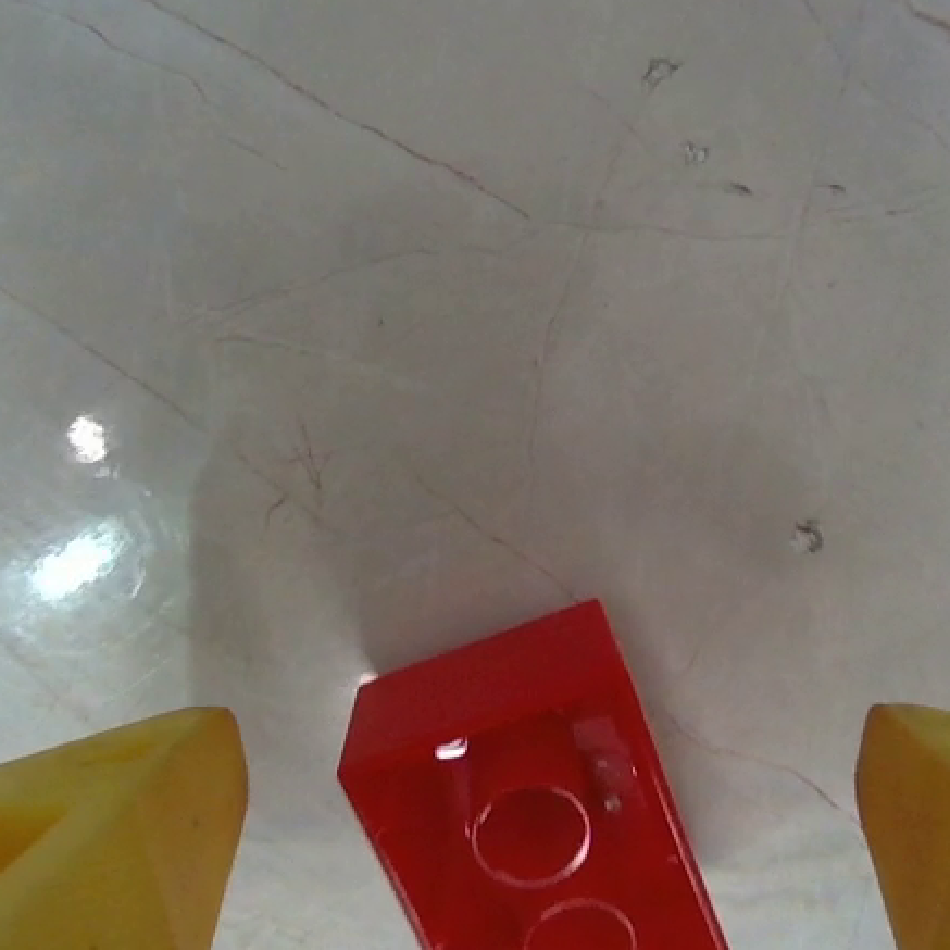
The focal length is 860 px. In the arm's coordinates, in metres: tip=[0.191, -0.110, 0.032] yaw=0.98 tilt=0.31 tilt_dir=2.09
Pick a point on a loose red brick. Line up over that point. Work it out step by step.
Loose red brick: at (522, 798)
Spot straight below the gripper: (549, 754)
Gap right in the picture ≈ -0.004 m
Gap up in the picture ≈ -0.004 m
Picture right, in the arm's axes = (cos(yaw), sin(yaw)) = (cos(0.98), sin(0.98)) = (0.557, 0.830)
Picture up, in the arm's axes = (-sin(yaw), cos(yaw)) = (-0.830, 0.557)
Move = gap right * picture right + gap up * picture up = -0.004 * (0.557, 0.830) + (-0.004) * (-0.830, 0.557) = (0.001, -0.006) m
Target = tip + move = (0.191, -0.110) + (0.001, -0.006) = (0.192, -0.116) m
Length of the move = sqrt(0.001^2 + (-0.006)^2) = 0.006 m
Lined up before the move (within 0.02 m)? 0.006 < 0.02, so yes
